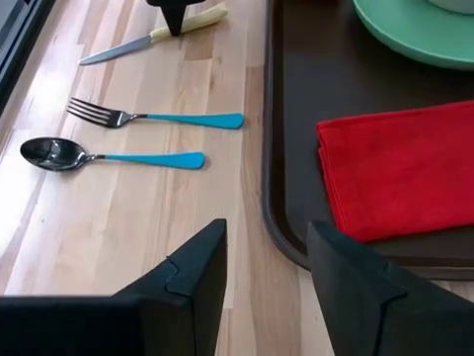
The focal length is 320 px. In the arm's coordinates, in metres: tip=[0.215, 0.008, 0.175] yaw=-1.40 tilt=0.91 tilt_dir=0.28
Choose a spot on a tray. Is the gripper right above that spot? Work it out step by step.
Tray: pixel (336, 75)
Going straight down, the gripper lands at: (288, 317)
Offset right in the picture ≈ 0.074 m
Offset up in the picture ≈ 0.248 m
Picture right, in the arm's axes = (cos(yaw), sin(yaw)) = (cos(-1.40), sin(-1.40)) = (0.170, -0.985)
Picture up, in the arm's axes = (-sin(yaw), cos(yaw)) = (0.985, 0.170)
Move = offset right * picture right + offset up * picture up = 0.074 * (0.170, -0.985) + 0.248 * (0.985, 0.170) = (0.257, -0.031) m
New position = tip + move = (0.215, 0.008) + (0.257, -0.031) = (0.472, -0.023) m
Distance to move = sqrt(0.257^2 + (-0.031)^2) = 0.259 m
Lined up (within 0.02 m)? 0.259 >= 0.02, so no
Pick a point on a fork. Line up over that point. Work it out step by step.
Fork: pixel (108, 118)
Going straight down, the gripper lands at: (288, 317)
Offset right in the picture ≈ -0.192 m
Offset up in the picture ≈ 0.219 m
Picture right, in the arm's axes = (cos(yaw), sin(yaw)) = (cos(-1.40), sin(-1.40)) = (0.170, -0.985)
Picture up, in the arm's axes = (-sin(yaw), cos(yaw)) = (0.985, 0.170)
Move = offset right * picture right + offset up * picture up = -0.192 * (0.170, -0.985) + 0.219 * (0.985, 0.170) = (0.183, 0.226) m
New position = tip + move = (0.215, 0.008) + (0.183, 0.226) = (0.398, 0.234) m
Distance to move = sqrt(0.183^2 + 0.226^2) = 0.291 m
Lined up before moving (within 0.02 m)? 0.291 >= 0.02, so no
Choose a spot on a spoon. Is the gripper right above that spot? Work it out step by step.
Spoon: pixel (55, 153)
Going straight down, the gripper lands at: (288, 317)
Offset right in the picture ≈ -0.234 m
Offset up in the picture ≈ 0.164 m
Picture right, in the arm's axes = (cos(yaw), sin(yaw)) = (cos(-1.40), sin(-1.40)) = (0.170, -0.985)
Picture up, in the arm's axes = (-sin(yaw), cos(yaw)) = (0.985, 0.170)
Move = offset right * picture right + offset up * picture up = -0.234 * (0.170, -0.985) + 0.164 * (0.985, 0.170) = (0.122, 0.258) m
New position = tip + move = (0.215, 0.008) + (0.122, 0.258) = (0.337, 0.266) m
Distance to move = sqrt(0.122^2 + 0.258^2) = 0.285 m
Lined up (within 0.02 m)? 0.285 >= 0.02, so no
